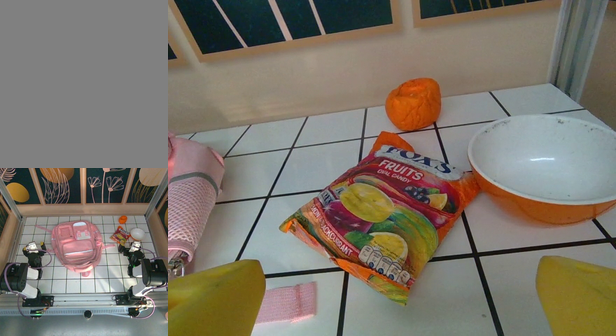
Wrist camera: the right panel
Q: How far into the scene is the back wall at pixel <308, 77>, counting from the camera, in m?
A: 0.460 metres
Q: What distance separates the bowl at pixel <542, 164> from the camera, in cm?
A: 25.2 centimetres
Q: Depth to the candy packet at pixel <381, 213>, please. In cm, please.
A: 21.3 centimetres
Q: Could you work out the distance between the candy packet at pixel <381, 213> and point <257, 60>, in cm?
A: 37.6 centimetres
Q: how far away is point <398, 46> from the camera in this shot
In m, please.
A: 0.436 metres
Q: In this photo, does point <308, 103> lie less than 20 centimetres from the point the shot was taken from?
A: No
